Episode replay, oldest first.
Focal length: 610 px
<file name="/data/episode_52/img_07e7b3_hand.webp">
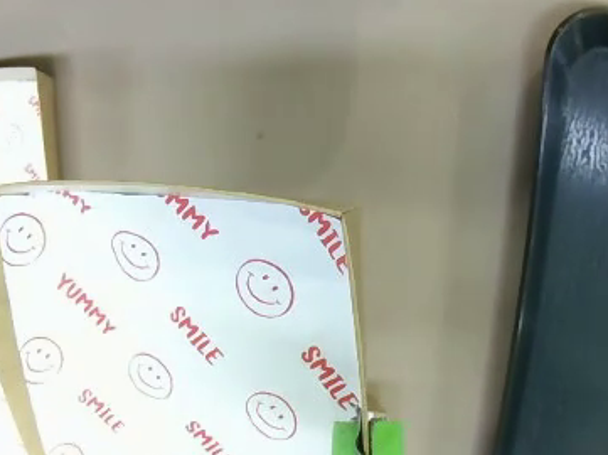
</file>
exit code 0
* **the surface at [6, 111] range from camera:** 35.7 centimetres
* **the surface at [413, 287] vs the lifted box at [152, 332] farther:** the surface at [413, 287]
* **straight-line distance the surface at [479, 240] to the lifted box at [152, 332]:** 22.3 centimetres
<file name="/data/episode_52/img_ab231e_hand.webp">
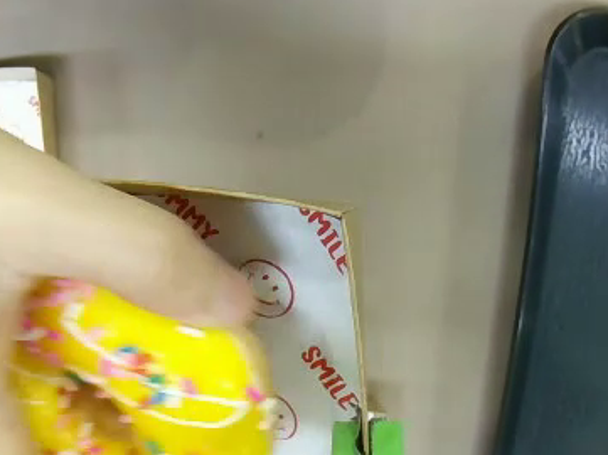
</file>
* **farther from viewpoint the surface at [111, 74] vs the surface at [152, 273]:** the surface at [111, 74]
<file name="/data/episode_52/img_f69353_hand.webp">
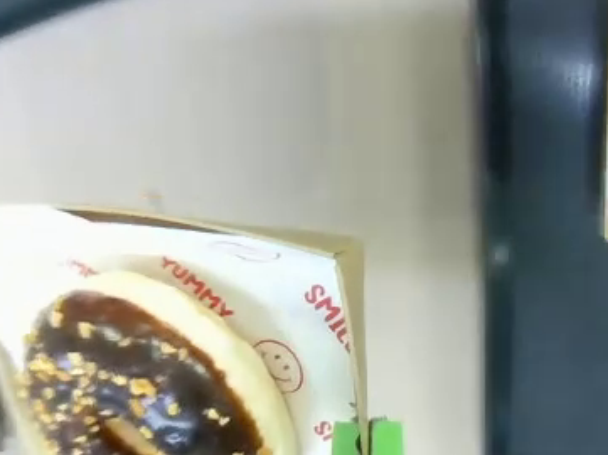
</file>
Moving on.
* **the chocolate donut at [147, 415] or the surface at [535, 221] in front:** the chocolate donut at [147, 415]
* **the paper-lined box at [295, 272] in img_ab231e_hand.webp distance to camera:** 15.1 centimetres
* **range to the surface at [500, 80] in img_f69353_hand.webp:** 32.0 centimetres
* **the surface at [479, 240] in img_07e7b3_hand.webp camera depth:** 33.5 centimetres
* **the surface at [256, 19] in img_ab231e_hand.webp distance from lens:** 32.0 centimetres
